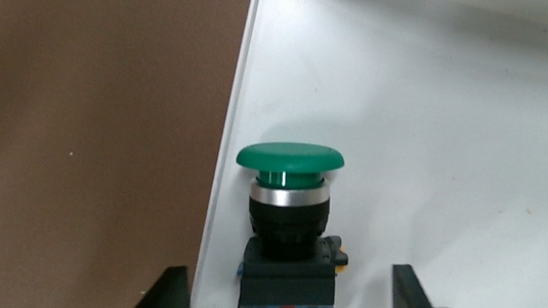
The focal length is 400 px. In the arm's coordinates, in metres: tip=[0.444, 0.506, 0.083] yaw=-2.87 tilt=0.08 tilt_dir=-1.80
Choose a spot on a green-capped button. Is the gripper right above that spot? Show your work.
Green-capped button: pixel (287, 166)
Where the gripper would land: (289, 276)
Error right in the picture ≈ 0.001 m
Error up in the picture ≈ 0.051 m
Picture right, in the arm's axes = (cos(yaw), sin(yaw)) = (cos(-2.87), sin(-2.87)) = (-0.963, -0.268)
Picture up, in the arm's axes = (-sin(yaw), cos(yaw)) = (0.268, -0.963)
Move = error right · picture right + error up · picture up = 0.001 · (-0.963, -0.268) + 0.051 · (0.268, -0.963) = (0.013, -0.049) m
New position = tip + move = (0.444, 0.506) + (0.013, -0.049) = (0.457, 0.457) m
Distance to move = √(0.013² + (-0.049)²) = 0.051 m
Lined up (within 0.02 m)? 0.051 ≥ 0.02, so no
